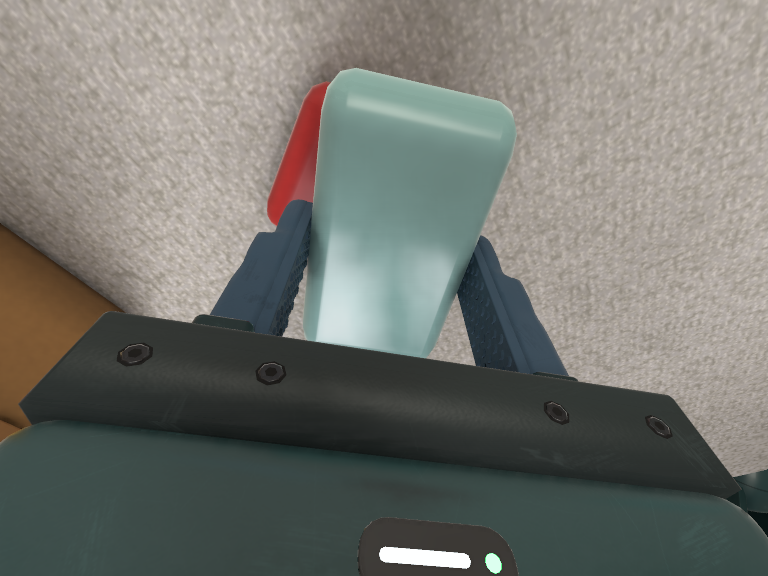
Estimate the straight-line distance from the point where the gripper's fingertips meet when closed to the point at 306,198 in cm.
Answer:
4.8

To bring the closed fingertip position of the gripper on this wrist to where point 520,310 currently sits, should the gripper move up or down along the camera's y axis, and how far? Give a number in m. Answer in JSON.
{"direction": "down", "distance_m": 0.027}

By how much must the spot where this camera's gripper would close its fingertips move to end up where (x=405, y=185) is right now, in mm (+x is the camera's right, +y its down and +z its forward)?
(5, -11, -41)

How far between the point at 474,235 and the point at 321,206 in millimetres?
52

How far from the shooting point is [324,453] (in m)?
0.051

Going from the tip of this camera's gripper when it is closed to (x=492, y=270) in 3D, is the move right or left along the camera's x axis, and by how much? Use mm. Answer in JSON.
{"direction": "right", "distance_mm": 36}

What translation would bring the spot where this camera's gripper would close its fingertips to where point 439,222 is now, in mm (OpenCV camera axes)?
(16, -1, -33)

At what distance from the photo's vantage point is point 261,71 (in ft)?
0.525

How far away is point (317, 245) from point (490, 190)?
0.060m

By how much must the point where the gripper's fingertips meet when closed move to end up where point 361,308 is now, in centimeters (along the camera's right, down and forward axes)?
(-1.0, 2.8, -1.1)

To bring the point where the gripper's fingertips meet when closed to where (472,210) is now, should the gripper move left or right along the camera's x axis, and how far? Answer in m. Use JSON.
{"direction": "right", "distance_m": 0.026}

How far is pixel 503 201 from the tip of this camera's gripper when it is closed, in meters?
0.082

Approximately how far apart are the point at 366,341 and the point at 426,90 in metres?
0.094

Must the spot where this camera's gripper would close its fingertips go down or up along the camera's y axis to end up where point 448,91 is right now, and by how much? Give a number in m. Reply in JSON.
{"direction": "up", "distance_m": 0.037}

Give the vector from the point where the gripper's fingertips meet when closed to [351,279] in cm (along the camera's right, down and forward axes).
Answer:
(-1.3, 1.7, -1.9)

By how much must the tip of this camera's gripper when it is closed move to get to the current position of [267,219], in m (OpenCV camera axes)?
(-0.067, -0.018, 0.052)

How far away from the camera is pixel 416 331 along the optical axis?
0.147m

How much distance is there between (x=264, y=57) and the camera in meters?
0.157

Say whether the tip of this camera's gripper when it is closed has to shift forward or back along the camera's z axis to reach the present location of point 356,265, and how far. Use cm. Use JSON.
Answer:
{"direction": "back", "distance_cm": 2.3}

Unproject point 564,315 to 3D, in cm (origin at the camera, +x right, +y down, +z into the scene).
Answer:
(12.2, 1.9, 24.5)
